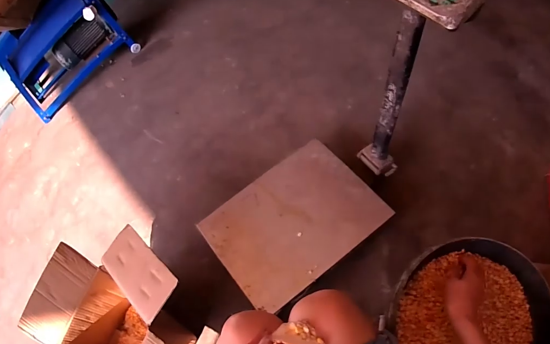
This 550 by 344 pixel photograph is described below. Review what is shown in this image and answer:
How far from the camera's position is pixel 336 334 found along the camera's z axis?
1.173ft

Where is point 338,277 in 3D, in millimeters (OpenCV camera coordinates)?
(168, 285, 861)

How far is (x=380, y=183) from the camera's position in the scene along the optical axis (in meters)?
0.973

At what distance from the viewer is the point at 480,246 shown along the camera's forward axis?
0.513m

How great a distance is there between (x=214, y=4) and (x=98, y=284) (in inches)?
58.57

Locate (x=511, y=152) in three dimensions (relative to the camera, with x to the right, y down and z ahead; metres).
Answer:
(0.837, -0.100, 0.988)

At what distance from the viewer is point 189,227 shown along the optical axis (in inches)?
39.49

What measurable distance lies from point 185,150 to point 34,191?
0.798 meters

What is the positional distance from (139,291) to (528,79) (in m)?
1.717

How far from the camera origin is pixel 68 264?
0.671m

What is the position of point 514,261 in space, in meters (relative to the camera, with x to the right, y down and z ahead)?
(0.441, 0.157, 0.489)

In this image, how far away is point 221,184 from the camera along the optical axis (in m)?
1.085

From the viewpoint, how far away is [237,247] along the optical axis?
0.821 meters

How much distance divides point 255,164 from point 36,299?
0.783 meters

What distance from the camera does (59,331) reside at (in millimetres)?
631

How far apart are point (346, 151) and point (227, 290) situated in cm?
57.7

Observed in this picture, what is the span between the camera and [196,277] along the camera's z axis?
0.854 metres

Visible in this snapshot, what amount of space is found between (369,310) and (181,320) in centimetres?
51.7
